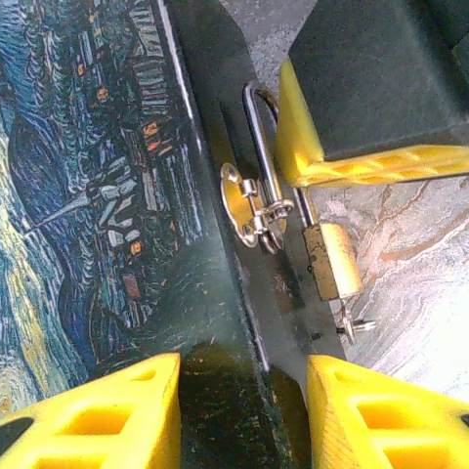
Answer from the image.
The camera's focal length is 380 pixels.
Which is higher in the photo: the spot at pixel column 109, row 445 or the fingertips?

the fingertips

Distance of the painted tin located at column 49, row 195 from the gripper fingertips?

~7.9 centimetres

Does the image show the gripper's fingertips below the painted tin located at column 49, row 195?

yes

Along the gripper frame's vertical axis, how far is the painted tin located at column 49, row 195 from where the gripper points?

3.1 centimetres up

